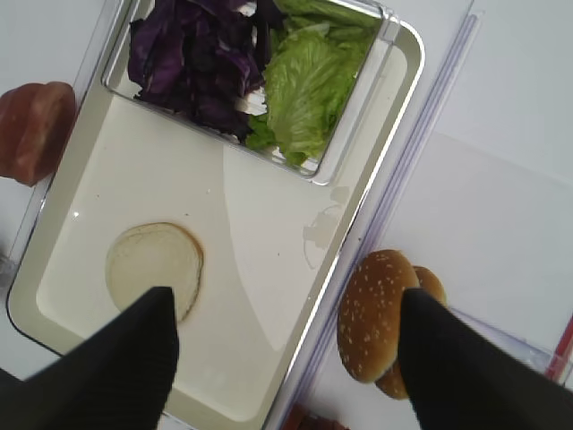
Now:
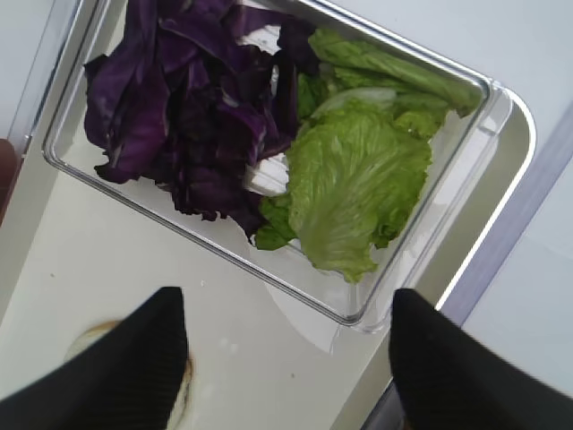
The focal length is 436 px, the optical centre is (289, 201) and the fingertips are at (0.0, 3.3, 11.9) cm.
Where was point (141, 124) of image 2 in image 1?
[166, 59]
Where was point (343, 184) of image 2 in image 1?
[299, 84]
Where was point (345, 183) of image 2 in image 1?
[300, 82]
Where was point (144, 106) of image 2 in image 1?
[168, 47]
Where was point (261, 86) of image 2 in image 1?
[245, 36]
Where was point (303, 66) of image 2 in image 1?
[272, 24]
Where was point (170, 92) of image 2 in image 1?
[185, 35]
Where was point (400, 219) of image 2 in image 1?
[340, 108]
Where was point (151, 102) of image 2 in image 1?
[172, 43]
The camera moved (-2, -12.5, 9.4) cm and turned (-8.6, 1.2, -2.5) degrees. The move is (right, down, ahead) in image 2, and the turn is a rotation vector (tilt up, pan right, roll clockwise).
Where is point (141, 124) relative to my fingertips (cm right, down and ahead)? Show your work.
Same point in image 1: (166, 59)
Lens distortion: small
Without the rotation = (166, 59) rotated by (8.6, -1.2, 2.5) degrees = (156, -25)
Disparity in y = -25 - 124 = -149 px
Pixels from centre = -25 - 201 = -226 px
Depth = (focal length × move down - pixels from centre × move ahead) / disparity = (436 × (-12.5) - (-226) × 9.4) / (-149) = (-5450 - (-2124.4)) / (-149) = -3325.6 / (-149) = 22.3 cm
Right of the camera = (x - centre x) × depth / focal length = (141 - 289) × 22.3 / 436 = -7.6 cm
Down from the camera = (y - centre y) × depth / focal length = (124 - 201) × 22.3 / 436 = -3.9 cm
From the fingertips = (right, down, depth) - fingertips = (-7.6, -3.9, 22.3) - (0.0, 3.3, 11.9) = (-7.6, -7.2, 10.4) cm
Is that point where the fingertips would close? no
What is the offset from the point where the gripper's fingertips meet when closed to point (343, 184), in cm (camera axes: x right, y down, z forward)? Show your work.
Same point in image 1: (299, 84)
Lens distortion: small
Without the rotation = (299, 84) rotated by (8.6, -1.2, 2.5) degrees = (297, 11)
Disparity in y = 11 - 184 = -173 px
Pixels from centre = 11 - 201 = -190 px
Depth = (focal length × move down - pixels from centre × move ahead) / disparity = (436 × (-12.5) - (-190) × 9.4) / (-173) = (-5450 - (-1786)) / (-173) = -3664 / (-173) = 21.2 cm
Right of the camera = (x - centre x) × depth / focal length = (343 - 289) × 21.2 / 436 = 2.6 cm
Down from the camera = (y - centre y) × depth / focal length = (184 - 201) × 21.2 / 436 = -0.8 cm
From the fingertips = (right, down, depth) - fingertips = (2.6, -0.8, 21.2) - (0.0, 3.3, 11.9) = (2.6, -4.1, 9.3) cm
Is that point where the fingertips would close? no
